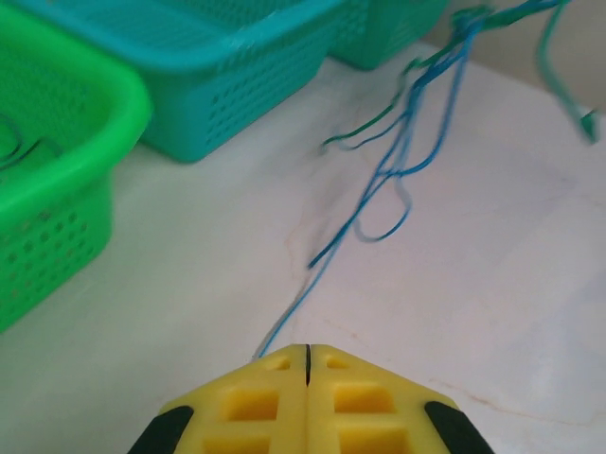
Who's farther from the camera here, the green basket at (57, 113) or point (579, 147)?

point (579, 147)

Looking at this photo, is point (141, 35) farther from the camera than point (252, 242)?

yep

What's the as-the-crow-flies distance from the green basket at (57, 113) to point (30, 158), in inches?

2.2 inches

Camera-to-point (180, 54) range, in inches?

7.5 inches

